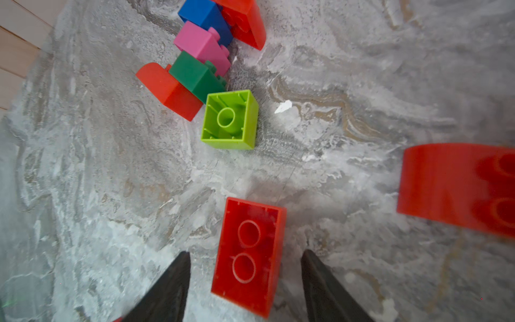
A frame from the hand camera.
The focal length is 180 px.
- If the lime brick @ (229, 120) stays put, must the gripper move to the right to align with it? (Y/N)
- N
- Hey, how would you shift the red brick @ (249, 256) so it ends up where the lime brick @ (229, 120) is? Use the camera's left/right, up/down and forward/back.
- left: 1.3 centimetres, up: 7.2 centimetres, forward: 3.0 centimetres
